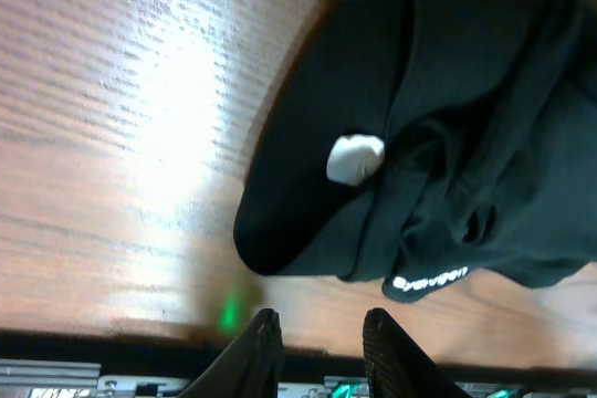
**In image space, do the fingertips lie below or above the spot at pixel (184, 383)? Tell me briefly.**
In the photo, the fingertips are above the spot at pixel (184, 383).

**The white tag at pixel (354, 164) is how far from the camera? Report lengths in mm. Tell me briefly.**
I'd say 176 millimeters.

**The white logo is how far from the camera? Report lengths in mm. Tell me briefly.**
I'd say 216 millimeters.

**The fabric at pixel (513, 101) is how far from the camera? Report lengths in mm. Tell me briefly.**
I'd say 158 millimeters.

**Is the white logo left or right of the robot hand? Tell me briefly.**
I'm going with right.

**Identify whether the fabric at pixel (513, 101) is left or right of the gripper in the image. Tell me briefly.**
I'm going with right.

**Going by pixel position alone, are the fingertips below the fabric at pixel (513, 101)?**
Yep.

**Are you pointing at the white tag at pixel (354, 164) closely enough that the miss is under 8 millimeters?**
Nope

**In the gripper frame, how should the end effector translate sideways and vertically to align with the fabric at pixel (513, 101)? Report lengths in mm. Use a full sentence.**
The gripper should go 85 millimeters to the right and 42 millimeters up.

